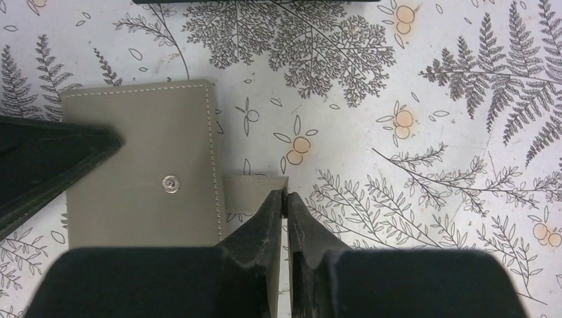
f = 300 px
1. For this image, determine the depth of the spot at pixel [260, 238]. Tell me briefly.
Roughly 3.4 in.
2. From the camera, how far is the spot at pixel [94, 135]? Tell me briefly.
Approximately 5.6 in.
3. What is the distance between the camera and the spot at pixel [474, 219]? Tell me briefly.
The camera is 6.7 in from the spot at pixel [474, 219].
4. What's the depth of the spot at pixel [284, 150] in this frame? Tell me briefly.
About 6.6 in.
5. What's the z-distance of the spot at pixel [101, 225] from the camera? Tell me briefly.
Roughly 6.2 in from the viewpoint.
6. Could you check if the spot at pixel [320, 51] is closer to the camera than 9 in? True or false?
True.
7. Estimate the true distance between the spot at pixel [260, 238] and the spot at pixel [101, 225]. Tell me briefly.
Looks like 4.5 in.
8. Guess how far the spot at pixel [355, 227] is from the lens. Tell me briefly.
That's 6.6 in.
